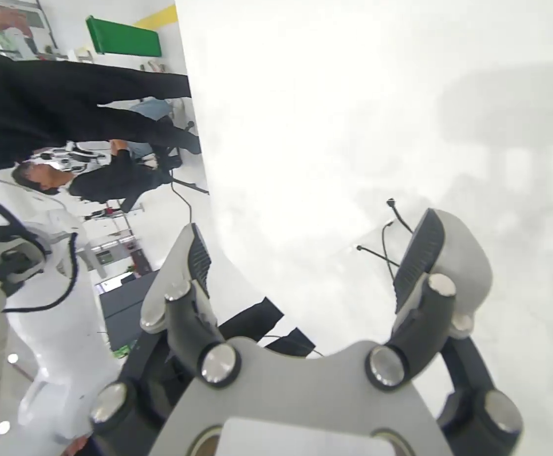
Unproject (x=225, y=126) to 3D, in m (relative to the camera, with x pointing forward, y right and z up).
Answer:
(0.358, -0.081, 0.168)

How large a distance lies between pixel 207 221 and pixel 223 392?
2873 mm

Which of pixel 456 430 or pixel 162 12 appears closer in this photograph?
pixel 456 430

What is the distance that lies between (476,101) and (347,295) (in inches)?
8.93

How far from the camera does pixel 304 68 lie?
194mm

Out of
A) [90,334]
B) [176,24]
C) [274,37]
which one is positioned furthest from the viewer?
[176,24]

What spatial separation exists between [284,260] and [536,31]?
33.1 centimetres

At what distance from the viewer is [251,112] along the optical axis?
289 mm

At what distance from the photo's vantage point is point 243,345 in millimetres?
69

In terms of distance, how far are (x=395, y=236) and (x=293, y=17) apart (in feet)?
0.722

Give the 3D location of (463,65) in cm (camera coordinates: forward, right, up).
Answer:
(10.7, 10.9, 9.5)

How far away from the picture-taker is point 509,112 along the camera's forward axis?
9.9 cm

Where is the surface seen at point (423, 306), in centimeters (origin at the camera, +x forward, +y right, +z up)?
(6.2, 4.4, -2.3)

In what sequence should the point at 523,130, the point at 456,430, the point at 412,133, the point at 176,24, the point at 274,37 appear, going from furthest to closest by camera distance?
the point at 176,24
the point at 274,37
the point at 412,133
the point at 523,130
the point at 456,430

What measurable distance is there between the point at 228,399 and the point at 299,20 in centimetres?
25.9

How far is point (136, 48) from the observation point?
6.477 feet

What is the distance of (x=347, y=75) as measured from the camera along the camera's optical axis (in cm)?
16.3

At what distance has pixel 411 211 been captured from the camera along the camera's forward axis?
0.545 feet

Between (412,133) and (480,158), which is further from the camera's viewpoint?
(412,133)

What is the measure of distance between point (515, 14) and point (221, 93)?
0.335 metres

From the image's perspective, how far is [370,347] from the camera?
0.061 meters

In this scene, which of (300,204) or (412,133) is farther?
(300,204)

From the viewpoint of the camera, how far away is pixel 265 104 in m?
0.260
